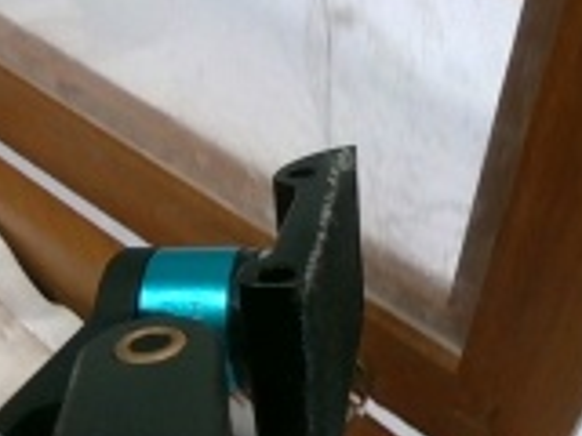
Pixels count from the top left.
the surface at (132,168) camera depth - 16 centimeters.
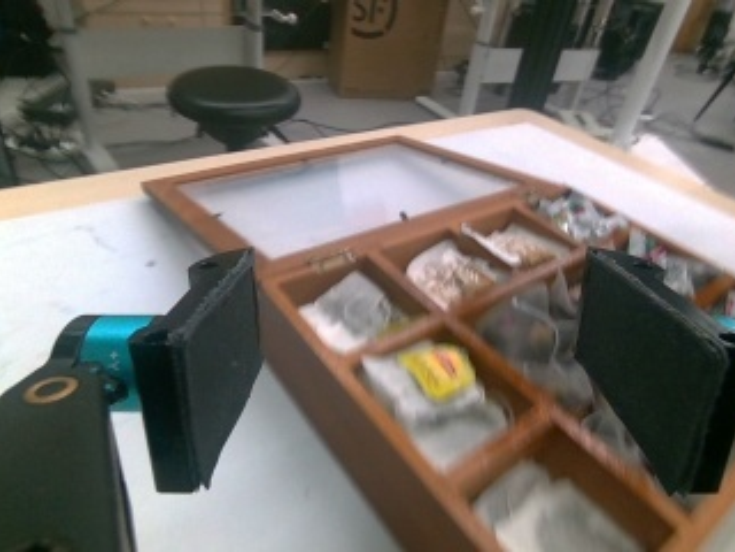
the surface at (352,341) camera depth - 23 centimeters.
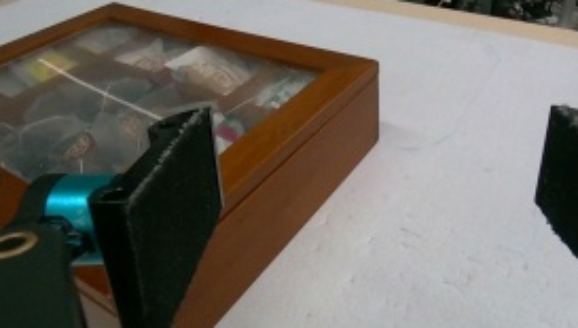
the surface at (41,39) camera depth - 36 centimeters.
